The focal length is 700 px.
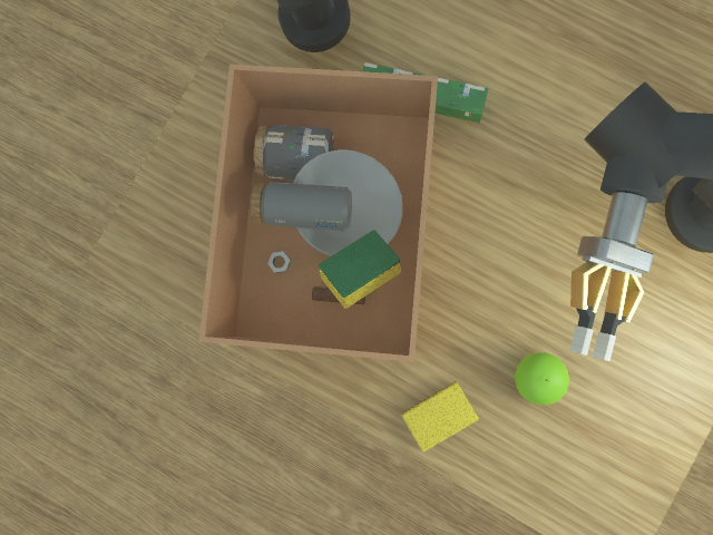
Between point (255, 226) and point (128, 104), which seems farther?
point (128, 104)

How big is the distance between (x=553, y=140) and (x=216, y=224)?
1.815 ft

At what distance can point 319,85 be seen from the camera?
104.7 centimetres

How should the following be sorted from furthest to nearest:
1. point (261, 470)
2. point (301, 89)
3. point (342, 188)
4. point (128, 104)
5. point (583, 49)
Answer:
point (128, 104) > point (261, 470) > point (583, 49) > point (301, 89) > point (342, 188)

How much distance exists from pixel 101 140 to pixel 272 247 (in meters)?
1.023

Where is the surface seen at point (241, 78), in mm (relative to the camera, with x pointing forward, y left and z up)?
(1049, 172, 281)

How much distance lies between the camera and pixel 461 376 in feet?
3.650

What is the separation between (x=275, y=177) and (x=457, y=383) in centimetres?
43.0

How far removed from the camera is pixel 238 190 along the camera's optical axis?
1.094 m

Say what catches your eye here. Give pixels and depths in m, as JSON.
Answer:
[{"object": "sponge", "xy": [439, 416], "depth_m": 1.085}, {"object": "jar", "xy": [289, 148], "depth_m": 1.079}]

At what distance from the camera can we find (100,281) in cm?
190.7

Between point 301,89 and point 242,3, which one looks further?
point 242,3

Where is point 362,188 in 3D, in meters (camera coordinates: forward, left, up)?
(1.094, -0.010, 0.122)

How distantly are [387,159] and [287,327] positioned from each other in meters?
0.317

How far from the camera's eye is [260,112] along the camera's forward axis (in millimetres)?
1179

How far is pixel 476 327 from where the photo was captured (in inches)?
44.02

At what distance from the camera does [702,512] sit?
1.724 metres

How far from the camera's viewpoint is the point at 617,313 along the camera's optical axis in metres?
0.878
